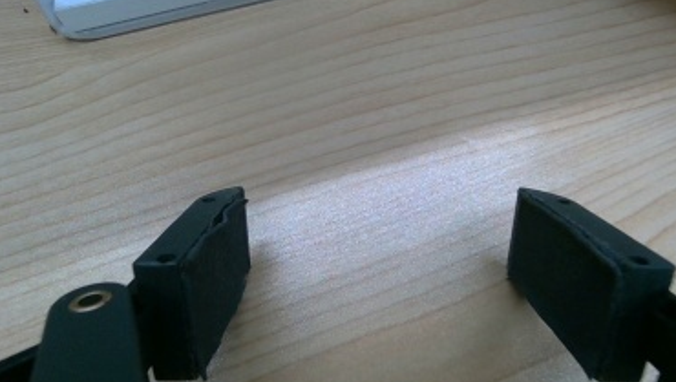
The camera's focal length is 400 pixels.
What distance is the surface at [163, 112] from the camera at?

5.2 inches

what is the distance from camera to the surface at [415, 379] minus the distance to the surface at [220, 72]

-1.9 inches

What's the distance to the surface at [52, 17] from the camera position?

5.4 inches

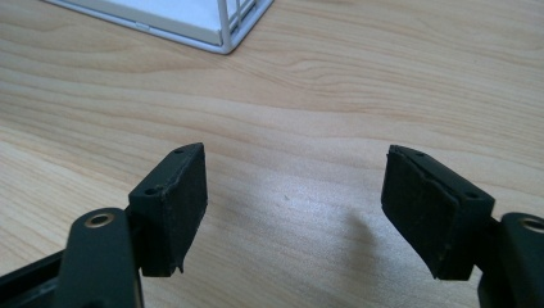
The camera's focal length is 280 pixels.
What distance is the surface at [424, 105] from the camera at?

5.9 inches

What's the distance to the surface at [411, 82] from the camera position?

6.2 inches

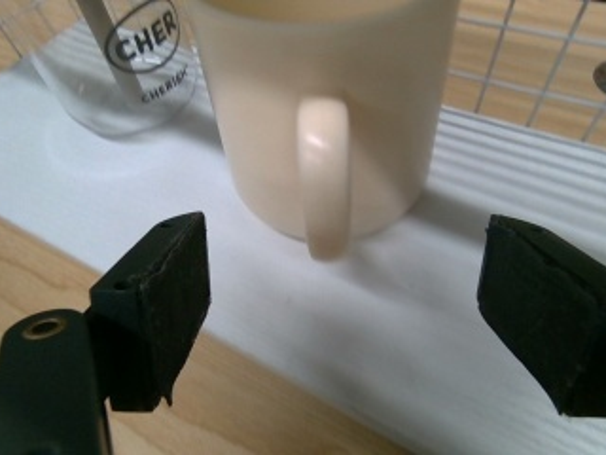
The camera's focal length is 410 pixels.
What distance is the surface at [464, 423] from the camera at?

4.9 inches

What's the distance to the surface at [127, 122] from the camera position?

7.9 inches

